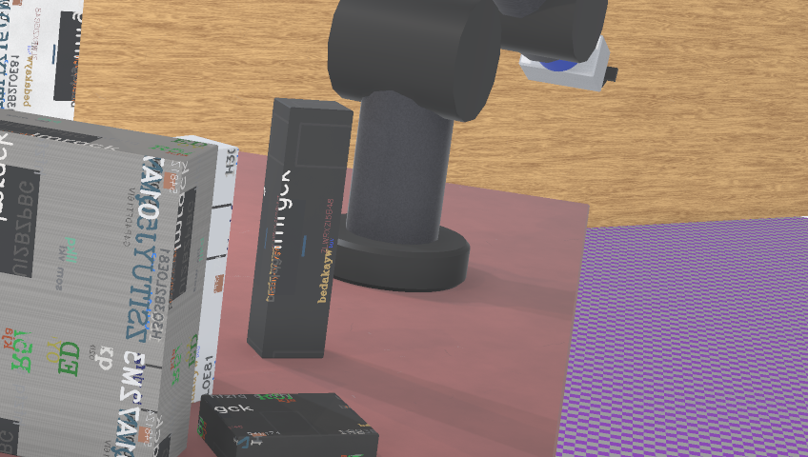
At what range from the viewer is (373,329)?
1393 millimetres

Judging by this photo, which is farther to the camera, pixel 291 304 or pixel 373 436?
pixel 291 304

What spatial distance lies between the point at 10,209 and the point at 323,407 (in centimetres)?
23.6

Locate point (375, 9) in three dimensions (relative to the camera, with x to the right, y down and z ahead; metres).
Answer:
(-0.023, -0.182, 1.496)

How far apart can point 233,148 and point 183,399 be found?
0.174m

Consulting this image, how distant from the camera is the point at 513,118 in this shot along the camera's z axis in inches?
186.77

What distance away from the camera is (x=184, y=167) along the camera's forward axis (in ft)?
3.264

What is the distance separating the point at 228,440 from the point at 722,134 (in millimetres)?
4335

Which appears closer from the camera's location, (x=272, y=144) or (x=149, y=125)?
(x=272, y=144)

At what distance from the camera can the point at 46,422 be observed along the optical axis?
3.412 ft

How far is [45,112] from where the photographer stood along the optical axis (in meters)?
1.114

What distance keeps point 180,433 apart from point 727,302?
3448 millimetres

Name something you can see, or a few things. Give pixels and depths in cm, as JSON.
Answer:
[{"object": "box", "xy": [299, 228], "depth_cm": 127.2}]

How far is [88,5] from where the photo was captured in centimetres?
390.7

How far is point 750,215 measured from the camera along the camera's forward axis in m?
5.428

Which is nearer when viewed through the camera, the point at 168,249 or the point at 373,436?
the point at 168,249

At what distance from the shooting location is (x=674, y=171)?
5.174 meters

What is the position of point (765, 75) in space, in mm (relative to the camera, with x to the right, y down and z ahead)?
(1064, -450, 5306)
